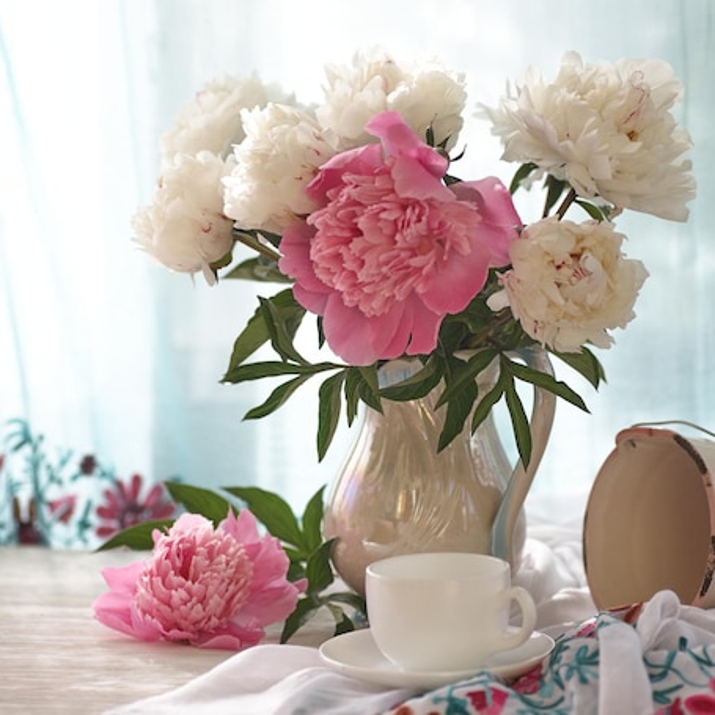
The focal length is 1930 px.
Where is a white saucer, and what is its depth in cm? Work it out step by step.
Pixel: (385, 673)
Endpoints: (319, 654), (539, 660)
Span in pixels = sqrt((539 - 319)**2 + (660 - 654)**2) = 220 px
Physical span ~ 14.0 cm
Depth = focal length * physical span / span in pixels = 1930 * 14.0 / 220 = 122.8 cm
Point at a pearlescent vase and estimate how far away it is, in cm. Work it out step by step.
Pixel: (431, 481)
Endpoints: (327, 538), (553, 415)
Span in pixels = sqrt((553 - 327)**2 + (538 - 415)**2) = 257 px
Physical span ~ 18.4 cm
Depth = focal length * physical span / span in pixels = 1930 * 18.4 / 257 = 138.2 cm
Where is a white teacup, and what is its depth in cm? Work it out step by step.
Pixel: (445, 610)
Endpoints: (368, 607), (535, 613)
Span in pixels = sqrt((535 - 368)**2 + (613 - 607)**2) = 167 px
Physical span ~ 10.3 cm
Depth = focal length * physical span / span in pixels = 1930 * 10.3 / 167 = 119.0 cm
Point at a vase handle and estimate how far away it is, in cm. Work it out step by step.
Pixel: (520, 472)
Endpoints: (503, 558), (547, 352)
Span in pixels = sqrt((547 - 503)**2 + (558 - 352)**2) = 211 px
Physical span ~ 15.0 cm
Depth = focal length * physical span / span in pixels = 1930 * 15.0 / 211 = 137.2 cm
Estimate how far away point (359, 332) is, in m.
1.262
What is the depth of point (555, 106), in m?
1.274
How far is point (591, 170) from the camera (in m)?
1.271
